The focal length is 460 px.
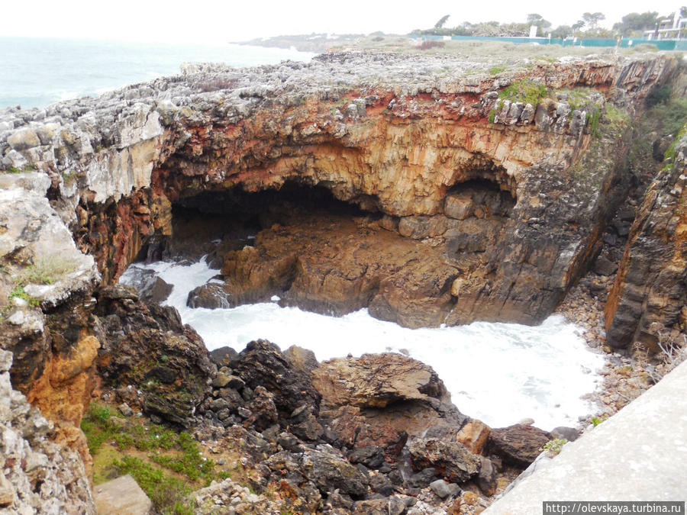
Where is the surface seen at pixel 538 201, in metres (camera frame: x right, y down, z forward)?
(8.44, -2.41, 20.06)

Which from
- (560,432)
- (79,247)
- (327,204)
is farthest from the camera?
(327,204)

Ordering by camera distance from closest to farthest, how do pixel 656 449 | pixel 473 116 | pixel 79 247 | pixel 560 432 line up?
pixel 656 449
pixel 79 247
pixel 560 432
pixel 473 116

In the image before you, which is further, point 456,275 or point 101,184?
point 456,275

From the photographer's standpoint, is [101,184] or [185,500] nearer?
[185,500]

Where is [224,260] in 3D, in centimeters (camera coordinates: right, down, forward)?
(-582, 15, 2273)

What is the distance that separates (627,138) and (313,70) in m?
16.1

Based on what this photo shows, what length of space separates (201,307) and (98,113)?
961cm

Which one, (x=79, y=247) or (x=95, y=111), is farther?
(x=95, y=111)

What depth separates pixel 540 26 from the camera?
167 feet

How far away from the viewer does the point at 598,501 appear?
3.99m

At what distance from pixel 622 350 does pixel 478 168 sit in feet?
31.8

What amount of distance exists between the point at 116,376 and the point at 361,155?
1389 cm

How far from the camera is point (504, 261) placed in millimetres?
20875

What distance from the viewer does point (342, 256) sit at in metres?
22.1

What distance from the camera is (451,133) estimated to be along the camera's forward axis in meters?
20.6

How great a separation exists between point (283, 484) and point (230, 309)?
12.3m

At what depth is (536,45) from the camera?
3553cm

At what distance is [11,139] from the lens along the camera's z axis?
10477 mm

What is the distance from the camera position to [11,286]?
697 centimetres

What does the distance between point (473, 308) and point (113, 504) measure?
54.3ft

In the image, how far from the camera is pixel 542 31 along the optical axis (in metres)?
47.6

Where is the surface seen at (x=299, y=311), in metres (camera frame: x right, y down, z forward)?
(-2.01, 2.48, 21.17)
